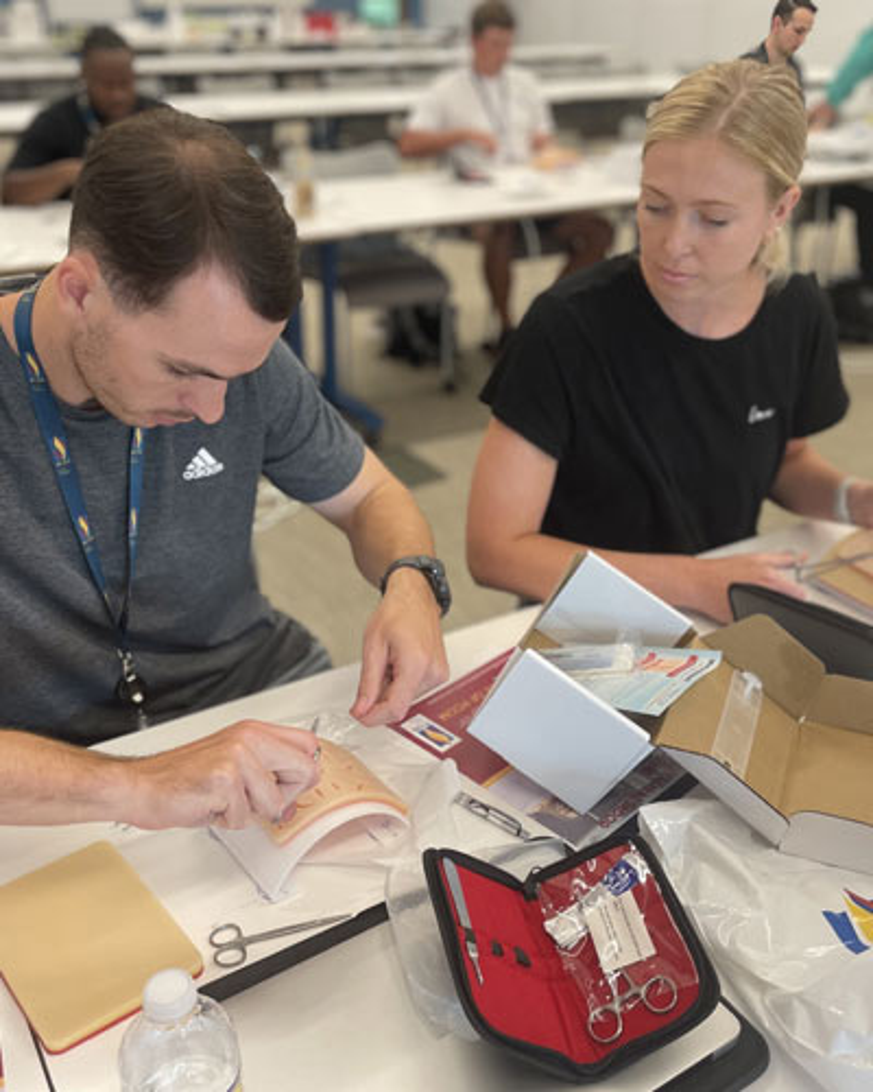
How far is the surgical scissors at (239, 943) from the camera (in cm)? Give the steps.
Edge pixels: (211, 930), (350, 919)
Actual span across the line of sight ≈ 11.6 cm
Apparent span = √((350 − 211)² + (930 − 919)²) = 139 px
Focal length ≈ 1040 px
Depth = focal length × actual span / apparent span = 1040 × 11.6 / 139 = 86.8 cm
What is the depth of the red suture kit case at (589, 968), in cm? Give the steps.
Edge pixels: (424, 853), (715, 1009)
Actual span across the line of sight ≈ 25.7 cm
Apparent span = √((715 − 424)² + (1009 − 853)²) = 330 px
Depth = focal length × actual span / apparent span = 1040 × 25.7 / 330 = 81.0 cm
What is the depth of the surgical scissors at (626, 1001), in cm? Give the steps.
Edge pixels: (587, 1027), (675, 981)
Actual span across the line of sight ≈ 7.5 cm
Apparent span = √((675 − 587)² + (1027 − 981)²) = 99 px
Depth = focal length × actual span / apparent span = 1040 × 7.5 / 99 = 78.8 cm
